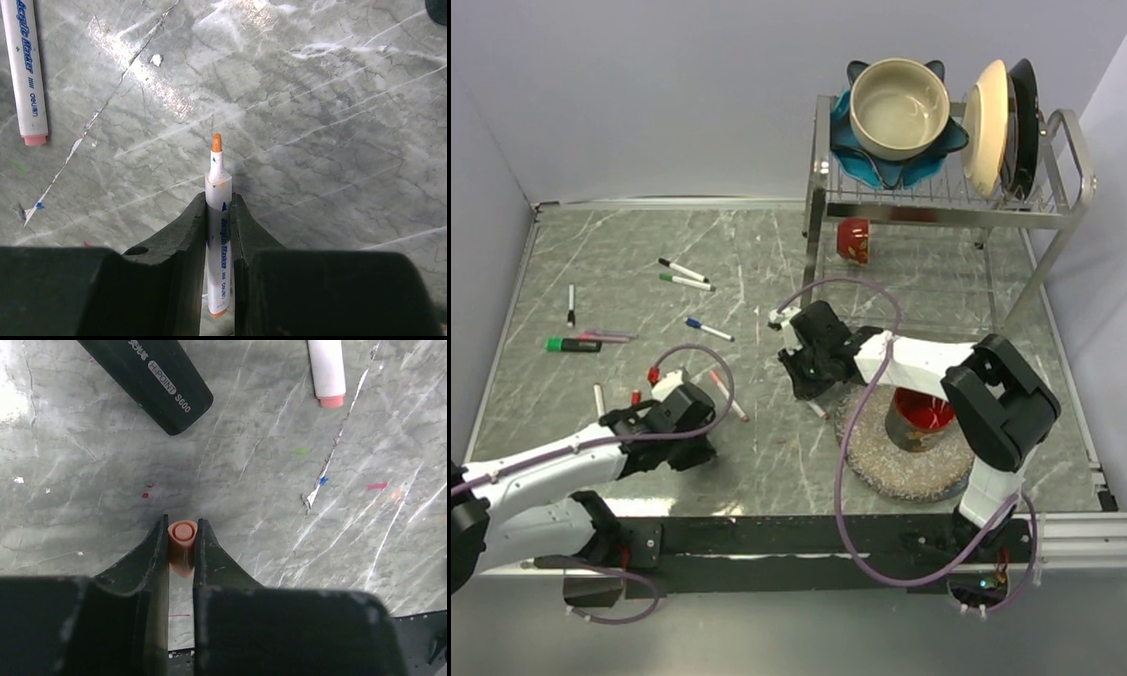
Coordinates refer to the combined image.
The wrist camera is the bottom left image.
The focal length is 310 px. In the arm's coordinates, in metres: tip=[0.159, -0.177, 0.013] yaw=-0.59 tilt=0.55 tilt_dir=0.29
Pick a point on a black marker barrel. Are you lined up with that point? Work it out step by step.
Black marker barrel: at (126, 352)
Going straight down, the gripper lands at: (182, 517)
Gap right in the image ≈ -0.023 m
Gap up in the image ≈ 0.077 m
Image right, in the arm's axes = (cos(yaw), sin(yaw)) = (cos(-0.59), sin(-0.59)) = (0.831, -0.556)
Image up, in the arm's axes = (-sin(yaw), cos(yaw)) = (0.556, 0.831)
Move = gap right × image right + gap up × image up = -0.023 × (0.831, -0.556) + 0.077 × (0.556, 0.831) = (0.024, 0.077) m
Goal = tip + move = (0.159, -0.177) + (0.024, 0.077) = (0.183, -0.100) m
Length of the move = √(0.024² + 0.077²) = 0.081 m
Lined up (within 0.02 m)? 0.081 ≥ 0.02, so no
